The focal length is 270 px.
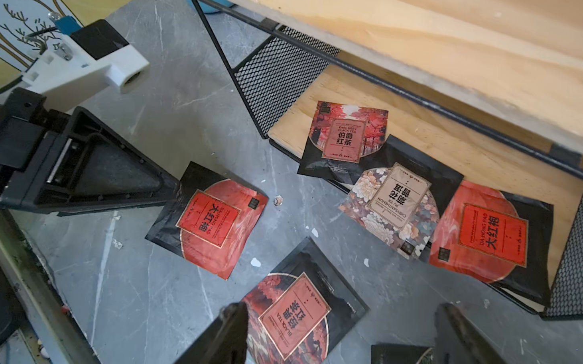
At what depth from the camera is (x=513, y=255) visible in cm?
18.8

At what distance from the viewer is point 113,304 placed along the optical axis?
11.16 inches

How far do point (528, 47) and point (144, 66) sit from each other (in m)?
0.23

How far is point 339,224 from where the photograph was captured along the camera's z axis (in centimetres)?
25.8

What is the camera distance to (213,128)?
346 millimetres

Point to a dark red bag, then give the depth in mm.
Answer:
[300,316], 233 mm

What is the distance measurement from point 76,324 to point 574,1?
42.1cm

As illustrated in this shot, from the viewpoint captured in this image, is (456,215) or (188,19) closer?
(456,215)

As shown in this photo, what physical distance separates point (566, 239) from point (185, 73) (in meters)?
0.46

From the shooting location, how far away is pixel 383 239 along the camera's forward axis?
0.744 feet

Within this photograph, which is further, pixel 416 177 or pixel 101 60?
pixel 416 177

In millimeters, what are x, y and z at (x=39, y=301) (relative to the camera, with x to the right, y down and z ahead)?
(-230, 102, 299)

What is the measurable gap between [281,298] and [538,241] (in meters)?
0.22

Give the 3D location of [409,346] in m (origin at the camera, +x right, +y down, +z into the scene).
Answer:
(0.092, 0.119, 0.204)

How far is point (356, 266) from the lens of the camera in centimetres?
23.9

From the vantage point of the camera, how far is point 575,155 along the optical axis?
0.281 ft

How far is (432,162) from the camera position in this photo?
0.778 ft

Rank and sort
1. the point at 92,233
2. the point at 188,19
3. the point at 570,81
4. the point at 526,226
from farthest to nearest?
1. the point at 188,19
2. the point at 92,233
3. the point at 526,226
4. the point at 570,81
